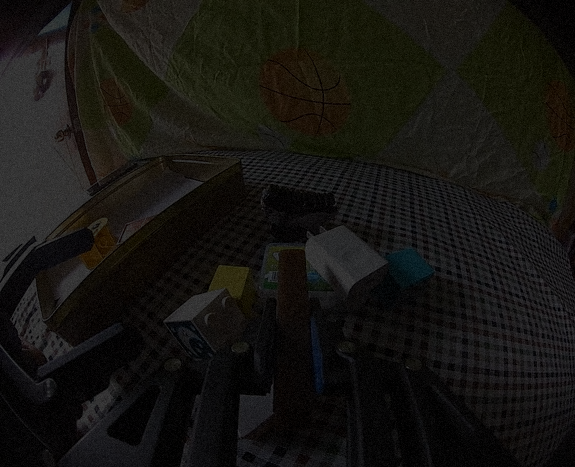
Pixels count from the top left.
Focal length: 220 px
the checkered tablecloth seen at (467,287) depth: 16 centimeters
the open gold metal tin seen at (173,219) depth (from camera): 18 centimeters
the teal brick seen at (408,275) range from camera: 14 centimeters
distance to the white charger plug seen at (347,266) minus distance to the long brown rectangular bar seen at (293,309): 2 centimeters
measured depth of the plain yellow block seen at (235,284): 14 centimeters
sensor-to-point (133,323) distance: 14 centimeters
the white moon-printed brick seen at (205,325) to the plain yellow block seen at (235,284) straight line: 5 centimeters
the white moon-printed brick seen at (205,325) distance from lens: 10 centimeters
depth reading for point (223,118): 37 centimeters
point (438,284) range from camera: 17 centimeters
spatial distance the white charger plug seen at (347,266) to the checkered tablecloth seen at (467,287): 14 centimeters
